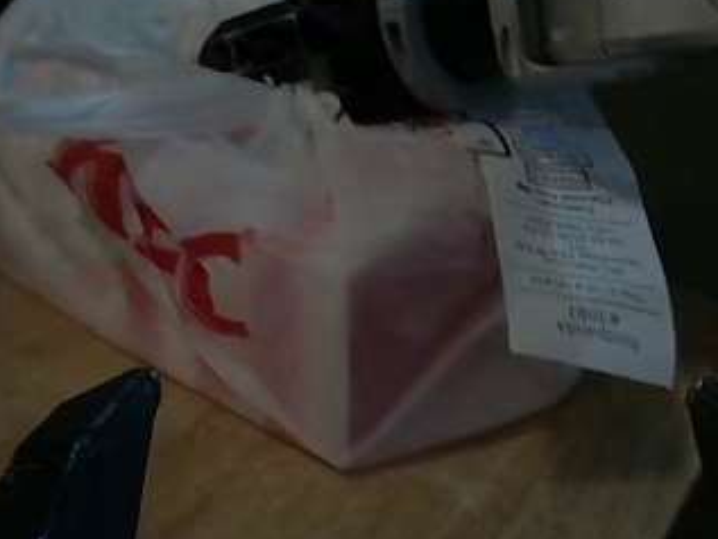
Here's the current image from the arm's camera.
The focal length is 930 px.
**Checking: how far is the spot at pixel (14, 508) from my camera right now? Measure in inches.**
Approx. 3.0 inches.

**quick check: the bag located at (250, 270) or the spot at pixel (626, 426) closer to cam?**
The bag located at (250, 270).

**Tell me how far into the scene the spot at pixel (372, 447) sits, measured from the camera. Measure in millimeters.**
Approx. 293 millimeters.

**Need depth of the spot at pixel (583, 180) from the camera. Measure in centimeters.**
Approx. 26.5 centimeters.

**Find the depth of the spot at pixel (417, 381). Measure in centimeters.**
Approx. 29.0 centimeters.

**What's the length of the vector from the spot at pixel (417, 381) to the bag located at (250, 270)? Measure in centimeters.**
Approx. 6.3 centimeters.

